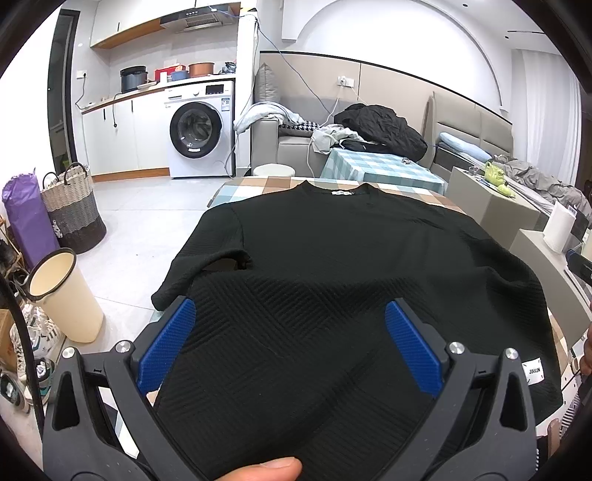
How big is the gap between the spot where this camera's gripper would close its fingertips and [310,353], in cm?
15.4

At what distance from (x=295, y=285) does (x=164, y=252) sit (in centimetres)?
109.1

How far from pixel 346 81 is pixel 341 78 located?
0.069 m

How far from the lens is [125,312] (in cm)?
77.4

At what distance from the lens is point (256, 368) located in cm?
21.9

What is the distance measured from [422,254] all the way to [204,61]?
9.277ft

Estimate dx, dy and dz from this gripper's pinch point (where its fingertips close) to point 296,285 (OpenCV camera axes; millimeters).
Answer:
(9, 34, 167)

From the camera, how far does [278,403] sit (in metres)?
0.188

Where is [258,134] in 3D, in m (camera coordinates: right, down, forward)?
(-0.246, -0.773, 1.643)

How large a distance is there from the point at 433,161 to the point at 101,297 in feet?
10.911

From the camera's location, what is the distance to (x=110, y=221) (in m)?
1.354

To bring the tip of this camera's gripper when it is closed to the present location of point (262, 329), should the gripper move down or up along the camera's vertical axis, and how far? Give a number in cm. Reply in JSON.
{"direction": "down", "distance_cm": 8.1}

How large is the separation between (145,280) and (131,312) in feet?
0.662

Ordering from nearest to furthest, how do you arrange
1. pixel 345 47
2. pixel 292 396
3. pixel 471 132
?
pixel 292 396
pixel 345 47
pixel 471 132

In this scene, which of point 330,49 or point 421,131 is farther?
point 421,131

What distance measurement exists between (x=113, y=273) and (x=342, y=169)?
146.9 centimetres

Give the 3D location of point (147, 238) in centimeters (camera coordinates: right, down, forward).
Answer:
(-88.5, 3.3, 122.0)

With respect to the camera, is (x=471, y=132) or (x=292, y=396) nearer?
(x=292, y=396)

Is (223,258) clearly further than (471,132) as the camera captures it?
No

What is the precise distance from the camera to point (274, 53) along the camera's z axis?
191.2 centimetres

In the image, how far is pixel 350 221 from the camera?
514 mm

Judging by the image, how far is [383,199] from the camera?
0.635 metres

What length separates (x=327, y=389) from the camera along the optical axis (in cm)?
20.3

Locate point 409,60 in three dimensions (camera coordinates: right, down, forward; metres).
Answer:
(1.473, -2.126, 1.884)

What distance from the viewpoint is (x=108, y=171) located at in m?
2.037

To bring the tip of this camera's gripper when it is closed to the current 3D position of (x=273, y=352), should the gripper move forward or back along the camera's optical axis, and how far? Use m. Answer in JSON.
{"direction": "forward", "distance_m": 0.106}

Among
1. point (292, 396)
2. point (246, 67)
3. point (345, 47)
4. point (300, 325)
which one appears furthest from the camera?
point (345, 47)
